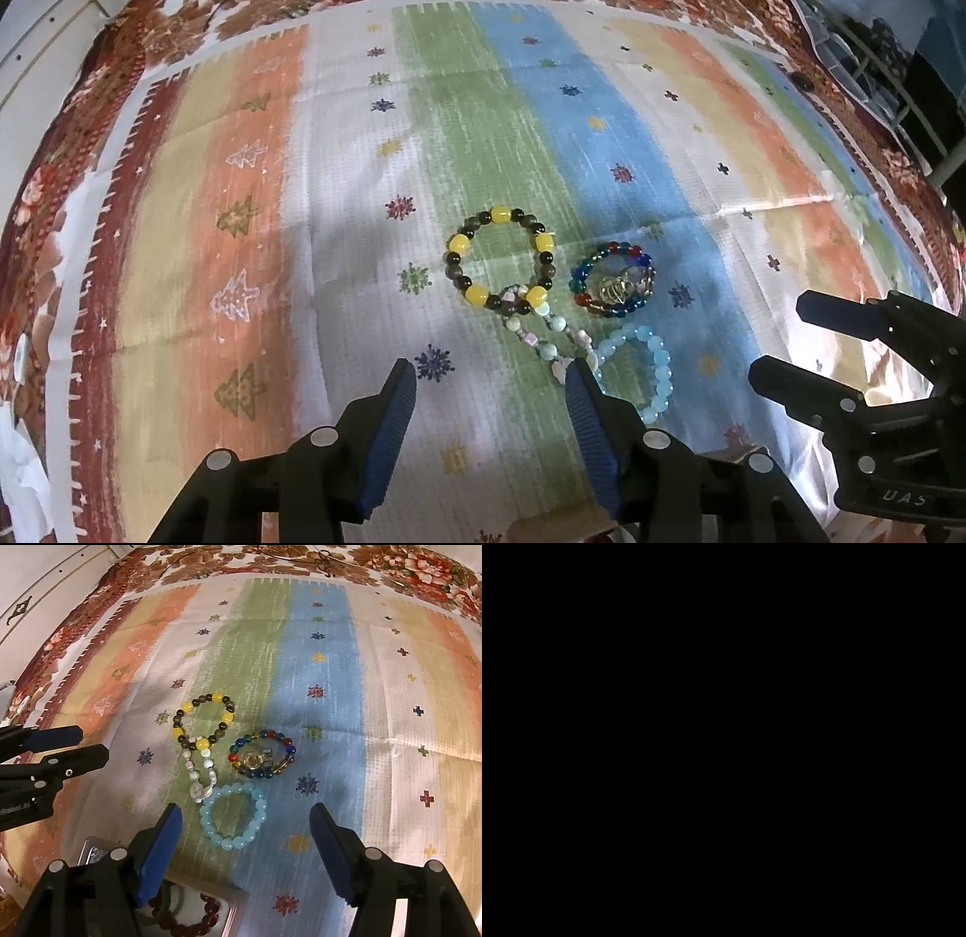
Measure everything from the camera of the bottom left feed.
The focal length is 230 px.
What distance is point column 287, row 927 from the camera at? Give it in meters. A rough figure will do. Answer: 0.15 m
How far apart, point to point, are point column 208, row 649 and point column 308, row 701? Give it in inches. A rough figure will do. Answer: 7 in
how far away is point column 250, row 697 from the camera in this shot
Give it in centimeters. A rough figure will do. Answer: 28 cm
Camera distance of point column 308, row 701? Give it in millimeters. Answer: 266 mm
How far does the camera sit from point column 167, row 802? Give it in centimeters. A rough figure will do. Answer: 24 cm
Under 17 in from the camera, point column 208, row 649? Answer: yes
